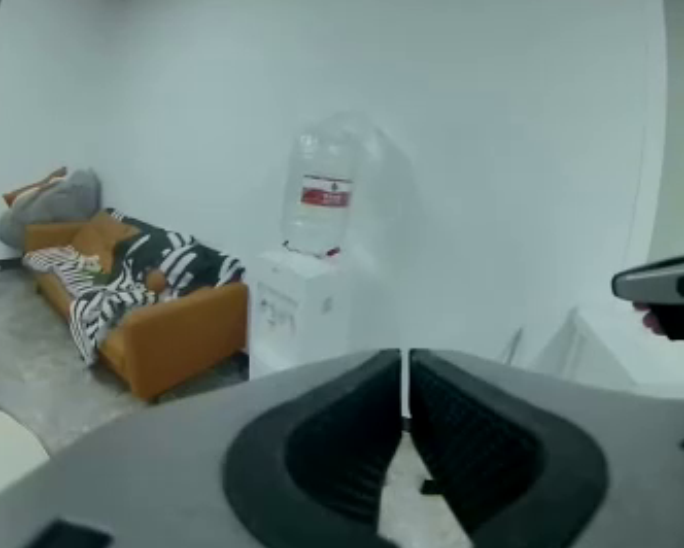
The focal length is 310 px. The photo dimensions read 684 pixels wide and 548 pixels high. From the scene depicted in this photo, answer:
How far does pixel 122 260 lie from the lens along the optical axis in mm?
1642

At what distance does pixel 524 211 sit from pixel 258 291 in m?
1.088

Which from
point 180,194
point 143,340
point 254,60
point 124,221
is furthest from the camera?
point 124,221

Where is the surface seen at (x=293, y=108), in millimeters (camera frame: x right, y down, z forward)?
(-268, -809, 1415)

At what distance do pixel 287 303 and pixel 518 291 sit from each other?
889 mm

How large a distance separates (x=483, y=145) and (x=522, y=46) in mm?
456

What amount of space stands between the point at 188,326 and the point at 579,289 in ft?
5.482

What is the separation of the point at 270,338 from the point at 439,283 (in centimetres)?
72.2

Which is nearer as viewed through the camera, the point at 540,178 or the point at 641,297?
the point at 641,297

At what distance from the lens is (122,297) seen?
1510 millimetres

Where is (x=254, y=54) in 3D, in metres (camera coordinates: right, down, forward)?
(-0.544, -1.184, 1.465)

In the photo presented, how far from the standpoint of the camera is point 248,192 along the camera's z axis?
5.426ft

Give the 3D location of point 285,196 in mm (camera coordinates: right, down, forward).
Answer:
(-214, -277, 1131)

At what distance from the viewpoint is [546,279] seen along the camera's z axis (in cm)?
107.4

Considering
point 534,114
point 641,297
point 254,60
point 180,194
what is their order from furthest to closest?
point 180,194 > point 254,60 > point 534,114 > point 641,297

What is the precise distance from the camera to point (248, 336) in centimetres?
184.6

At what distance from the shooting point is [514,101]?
0.956 meters

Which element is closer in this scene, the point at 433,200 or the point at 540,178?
the point at 540,178

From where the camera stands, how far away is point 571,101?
852 mm

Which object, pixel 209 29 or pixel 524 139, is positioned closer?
pixel 524 139

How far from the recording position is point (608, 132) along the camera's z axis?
2.684 feet

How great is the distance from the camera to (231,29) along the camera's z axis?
4.955 feet

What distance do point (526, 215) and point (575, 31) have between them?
80.0 cm
